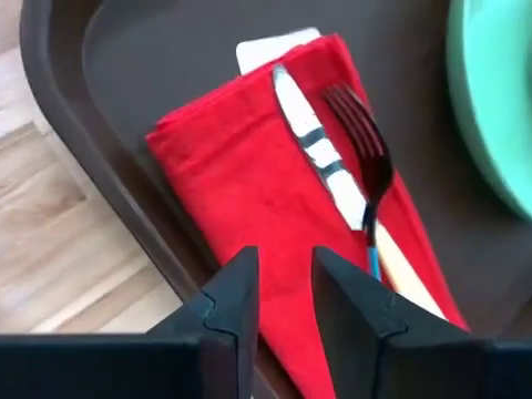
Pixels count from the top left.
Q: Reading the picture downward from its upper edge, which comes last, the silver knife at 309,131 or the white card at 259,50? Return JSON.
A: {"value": "the silver knife"}
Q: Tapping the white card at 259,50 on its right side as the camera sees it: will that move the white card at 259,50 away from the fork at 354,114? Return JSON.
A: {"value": "yes"}
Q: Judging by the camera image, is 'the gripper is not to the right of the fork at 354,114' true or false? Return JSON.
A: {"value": "true"}
